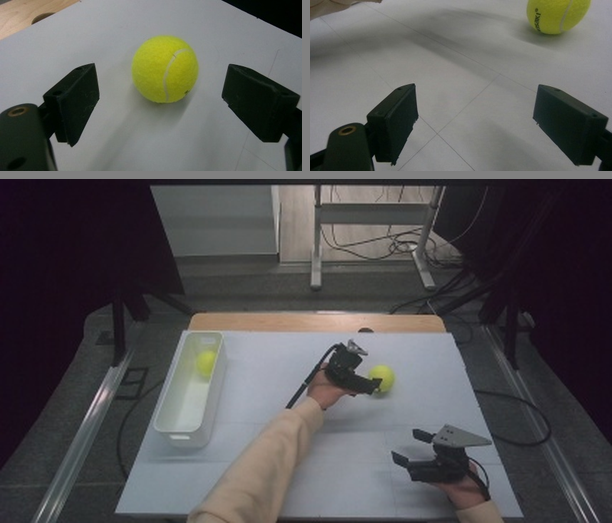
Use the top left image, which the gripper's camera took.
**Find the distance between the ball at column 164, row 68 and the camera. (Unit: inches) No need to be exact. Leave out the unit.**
5

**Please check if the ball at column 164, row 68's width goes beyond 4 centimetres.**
Yes

